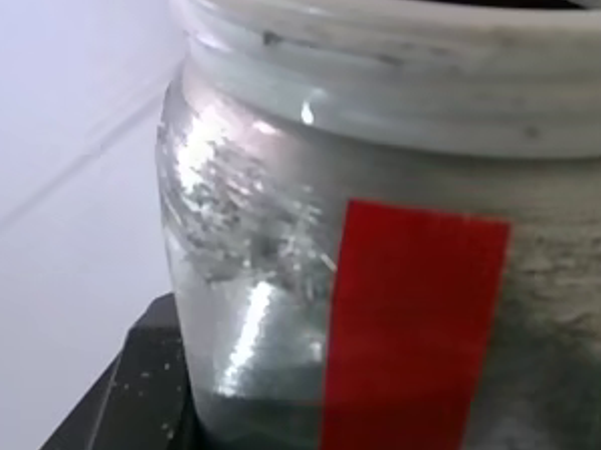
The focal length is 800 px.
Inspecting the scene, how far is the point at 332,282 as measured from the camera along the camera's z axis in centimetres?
5.5

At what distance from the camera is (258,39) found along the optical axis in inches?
2.13

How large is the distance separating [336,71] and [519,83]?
0.038 ft

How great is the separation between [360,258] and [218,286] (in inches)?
0.46

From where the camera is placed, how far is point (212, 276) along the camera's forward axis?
60 mm

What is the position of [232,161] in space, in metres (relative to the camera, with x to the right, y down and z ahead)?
(-0.005, -0.005, 0.057)

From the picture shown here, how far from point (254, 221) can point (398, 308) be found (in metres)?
0.012

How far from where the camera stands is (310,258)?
2.18 inches

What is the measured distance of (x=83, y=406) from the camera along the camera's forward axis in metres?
0.068

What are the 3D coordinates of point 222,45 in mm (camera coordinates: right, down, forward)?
(-5, -13, 57)

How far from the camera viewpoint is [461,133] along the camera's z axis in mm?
51

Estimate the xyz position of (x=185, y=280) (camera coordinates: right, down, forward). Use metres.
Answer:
(-0.009, 0.004, 0.063)

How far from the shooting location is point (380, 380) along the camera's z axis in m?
0.056

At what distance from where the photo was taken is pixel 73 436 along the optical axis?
0.066 m

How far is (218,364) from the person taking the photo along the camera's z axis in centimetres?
6.2
